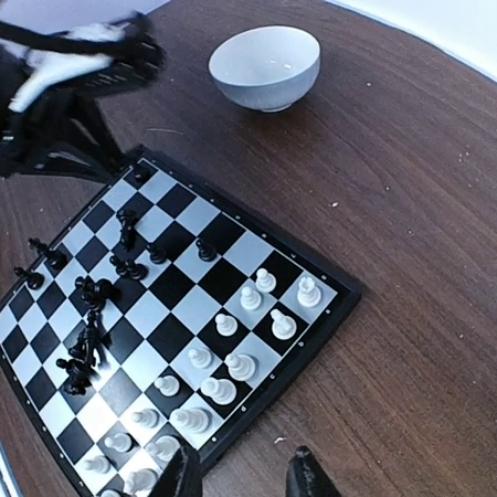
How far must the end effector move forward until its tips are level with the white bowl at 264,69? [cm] 40.3 cm.
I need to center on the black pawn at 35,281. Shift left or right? Left.
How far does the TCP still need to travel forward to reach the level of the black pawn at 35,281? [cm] 25.2 cm.
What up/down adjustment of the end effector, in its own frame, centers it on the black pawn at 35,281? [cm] Down by 7.2 cm.
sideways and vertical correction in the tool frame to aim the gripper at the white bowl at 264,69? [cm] Right by 3.1 cm, up by 13.5 cm.
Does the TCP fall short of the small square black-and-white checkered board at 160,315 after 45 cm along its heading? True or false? False.
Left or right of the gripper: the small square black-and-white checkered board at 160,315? Left.
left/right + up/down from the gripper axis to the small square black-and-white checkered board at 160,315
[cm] Left by 6.5 cm, down by 7.6 cm.
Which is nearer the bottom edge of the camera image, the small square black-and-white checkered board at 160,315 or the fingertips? The fingertips.
